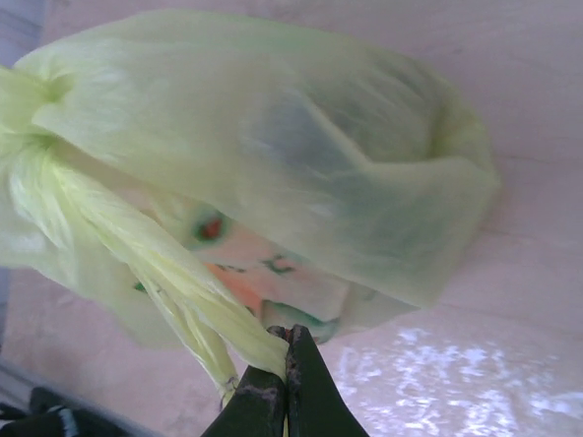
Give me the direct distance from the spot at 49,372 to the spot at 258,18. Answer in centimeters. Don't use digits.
Fifty-one centimetres
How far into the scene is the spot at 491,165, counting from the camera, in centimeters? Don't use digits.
Twenty-three centimetres
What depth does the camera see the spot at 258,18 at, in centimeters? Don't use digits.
Thirty-six centimetres
